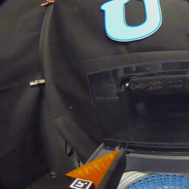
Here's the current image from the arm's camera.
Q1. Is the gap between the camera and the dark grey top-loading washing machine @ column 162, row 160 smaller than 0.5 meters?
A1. yes

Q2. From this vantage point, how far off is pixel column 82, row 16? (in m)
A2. Depth: 0.69 meters.

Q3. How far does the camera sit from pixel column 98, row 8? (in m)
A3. Its depth is about 0.62 meters.

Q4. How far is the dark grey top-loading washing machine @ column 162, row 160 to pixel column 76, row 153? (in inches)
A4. That's roughly 35 inches.

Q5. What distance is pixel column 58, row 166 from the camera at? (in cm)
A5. About 99 centimeters.

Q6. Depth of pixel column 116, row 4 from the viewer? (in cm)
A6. Looks like 56 centimeters.

